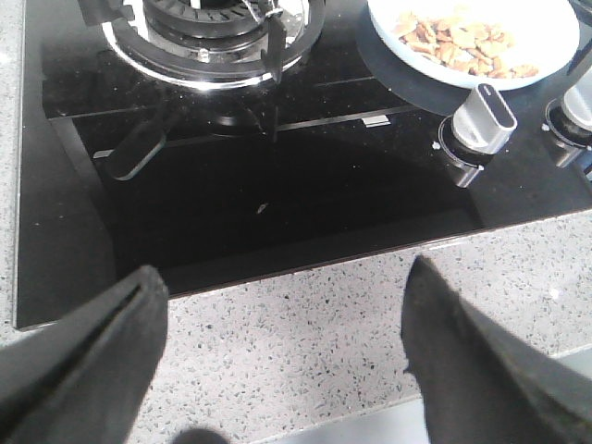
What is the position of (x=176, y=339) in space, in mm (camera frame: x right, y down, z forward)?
(-67, 77, 254)

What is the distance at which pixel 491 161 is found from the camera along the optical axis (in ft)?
1.102

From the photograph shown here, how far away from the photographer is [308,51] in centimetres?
37.8

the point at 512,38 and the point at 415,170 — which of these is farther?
the point at 512,38

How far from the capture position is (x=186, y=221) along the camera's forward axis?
0.947 ft

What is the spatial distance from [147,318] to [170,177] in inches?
8.64

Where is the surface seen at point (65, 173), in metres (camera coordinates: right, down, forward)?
(-0.151, -0.018, 0.299)

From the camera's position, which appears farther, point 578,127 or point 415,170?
point 578,127

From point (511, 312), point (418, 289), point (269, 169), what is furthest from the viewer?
point (269, 169)

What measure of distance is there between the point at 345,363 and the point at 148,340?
17.9 centimetres

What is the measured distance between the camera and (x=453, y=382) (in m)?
0.089

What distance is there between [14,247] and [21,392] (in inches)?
9.80

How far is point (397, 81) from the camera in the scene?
0.371 meters

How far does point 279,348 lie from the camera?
0.257 m

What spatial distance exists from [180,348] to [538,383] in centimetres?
21.6

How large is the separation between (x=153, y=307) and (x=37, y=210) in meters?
0.227

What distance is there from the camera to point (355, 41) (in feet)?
1.290

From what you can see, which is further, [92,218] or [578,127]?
[578,127]

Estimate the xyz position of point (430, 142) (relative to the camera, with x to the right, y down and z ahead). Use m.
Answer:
(0.100, -0.044, 0.340)

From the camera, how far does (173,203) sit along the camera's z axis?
0.965ft

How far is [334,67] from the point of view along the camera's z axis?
14.68 inches

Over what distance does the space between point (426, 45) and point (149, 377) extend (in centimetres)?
34.2

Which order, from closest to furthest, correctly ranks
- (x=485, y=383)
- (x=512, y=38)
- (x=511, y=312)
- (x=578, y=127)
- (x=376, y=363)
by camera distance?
1. (x=485, y=383)
2. (x=376, y=363)
3. (x=511, y=312)
4. (x=578, y=127)
5. (x=512, y=38)
